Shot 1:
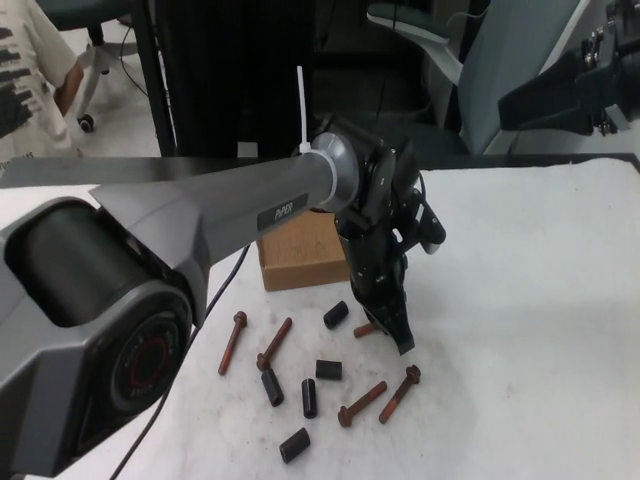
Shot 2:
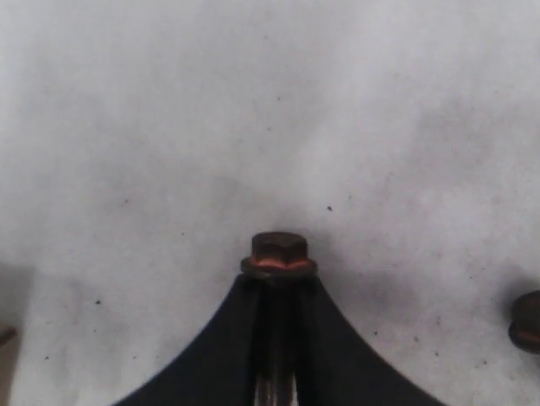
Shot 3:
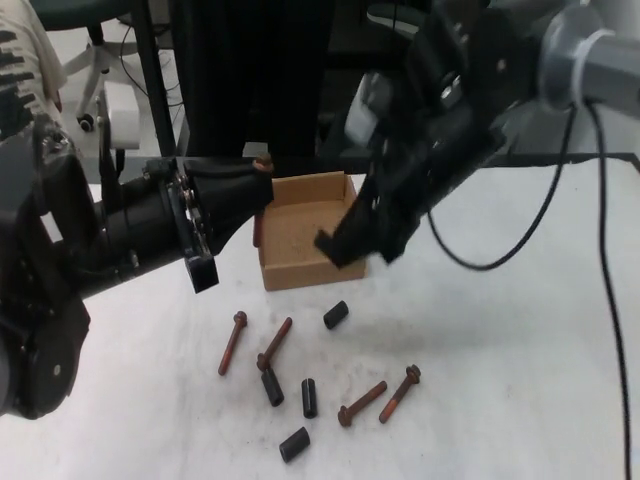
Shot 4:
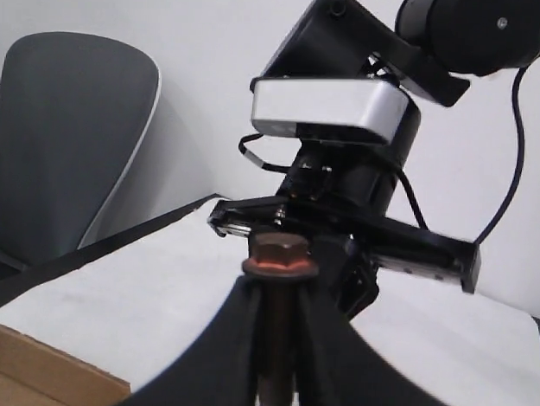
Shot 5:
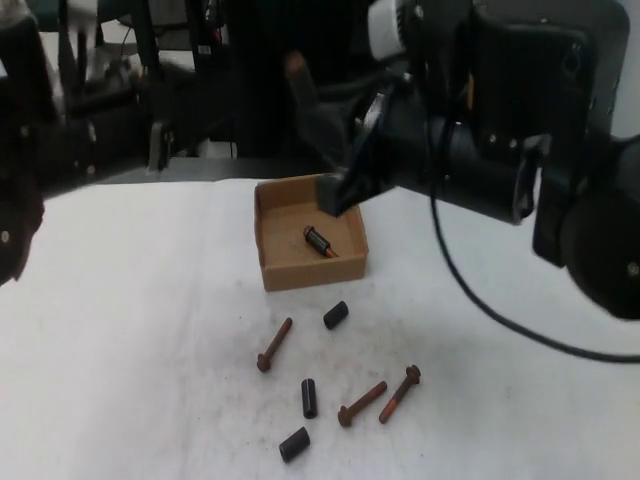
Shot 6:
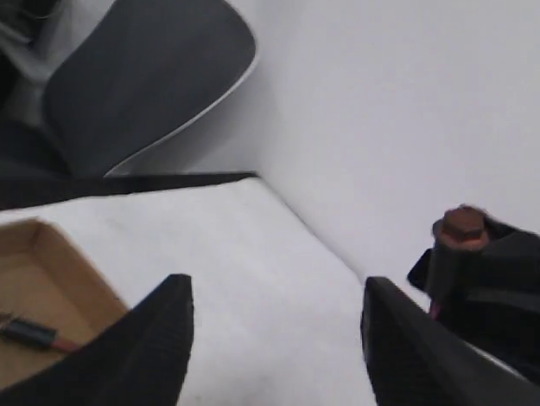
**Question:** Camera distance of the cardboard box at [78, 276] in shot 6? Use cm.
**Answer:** 40.7

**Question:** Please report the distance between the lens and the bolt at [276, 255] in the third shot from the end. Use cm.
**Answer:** 10.5

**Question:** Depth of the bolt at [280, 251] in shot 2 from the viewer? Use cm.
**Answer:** 10.6

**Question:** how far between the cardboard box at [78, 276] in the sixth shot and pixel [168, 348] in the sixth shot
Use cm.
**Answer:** 34.1

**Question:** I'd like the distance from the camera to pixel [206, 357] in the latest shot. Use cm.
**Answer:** 46.4

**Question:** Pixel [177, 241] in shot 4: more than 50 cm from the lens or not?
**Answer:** yes

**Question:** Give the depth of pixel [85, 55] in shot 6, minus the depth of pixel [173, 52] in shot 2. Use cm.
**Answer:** 83.2

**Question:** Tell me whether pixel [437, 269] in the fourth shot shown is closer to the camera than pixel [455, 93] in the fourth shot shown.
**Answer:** yes

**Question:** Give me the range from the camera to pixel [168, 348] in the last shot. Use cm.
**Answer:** 10.5

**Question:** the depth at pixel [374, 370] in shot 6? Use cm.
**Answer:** 11.5

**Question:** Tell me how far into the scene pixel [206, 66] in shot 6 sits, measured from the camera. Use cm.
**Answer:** 80.2

